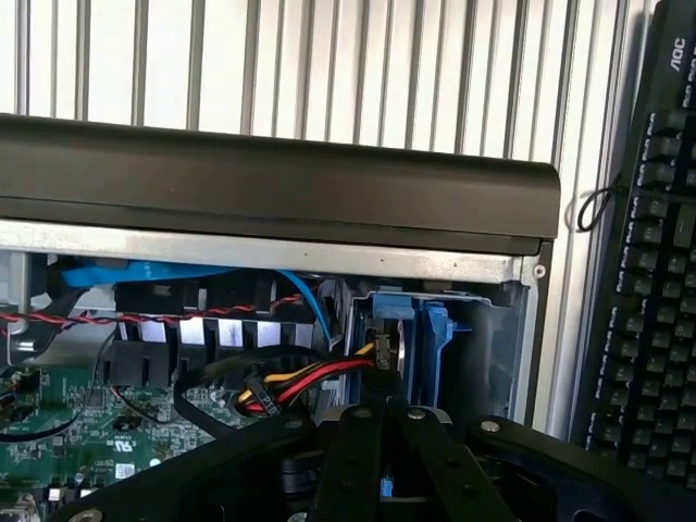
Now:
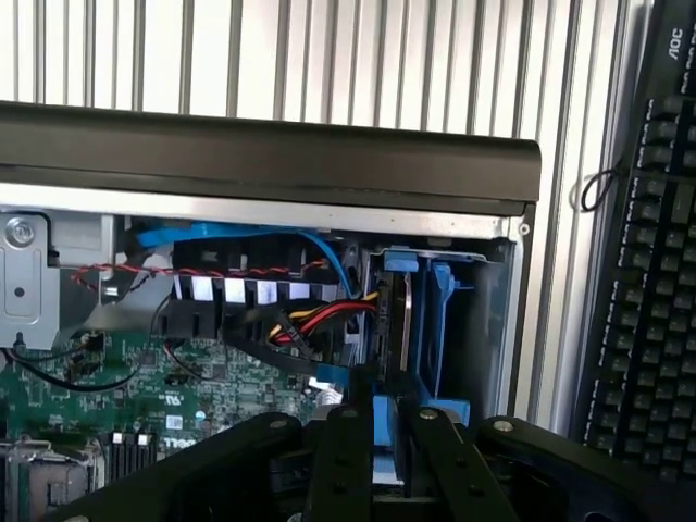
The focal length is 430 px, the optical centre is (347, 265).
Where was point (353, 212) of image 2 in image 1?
[335, 251]
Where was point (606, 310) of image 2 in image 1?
[603, 338]
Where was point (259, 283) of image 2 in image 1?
[221, 322]
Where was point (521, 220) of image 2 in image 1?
[536, 260]
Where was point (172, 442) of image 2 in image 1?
hidden
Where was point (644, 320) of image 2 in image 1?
[644, 350]
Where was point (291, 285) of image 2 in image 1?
[260, 324]
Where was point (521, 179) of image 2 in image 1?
[537, 212]
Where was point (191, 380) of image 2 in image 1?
[145, 423]
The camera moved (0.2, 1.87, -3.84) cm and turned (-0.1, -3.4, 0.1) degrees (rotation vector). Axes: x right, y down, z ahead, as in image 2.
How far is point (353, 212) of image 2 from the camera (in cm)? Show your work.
In image 1: (335, 251)
Lens distortion: small
Without the rotation = (335, 251) rotated by (0.1, 3.4, -0.1) degrees = (360, 250)
Shift in y = 250 - 212 = 38 px
Pixels from centre = 250 - 265 = -15 px
Depth = (focal length * move down - pixels from centre * move ahead) / shift = (430 * 1.87 - (-15) * (-3.84)) / 38 = (804.1 - 57.6) / 38 = 746.5 / 38 = 19.6 cm
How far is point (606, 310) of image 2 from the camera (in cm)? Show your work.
In image 1: (603, 338)
Lens distortion: small
Without the rotation = (603, 338) rotated by (0.1, 3.4, -0.1) degrees = (639, 340)
Shift in x = 639 - 606 = 33 px
Pixels from centre = 639 - 347 = 292 px
Depth = (focal length * move right - pixels from centre * move ahead) / shift = (430 * 0.2 - 292 * (-3.84)) / 33 = (86 - (-1121.28)) / 33 = 1207.28 / 33 = 36.6 cm
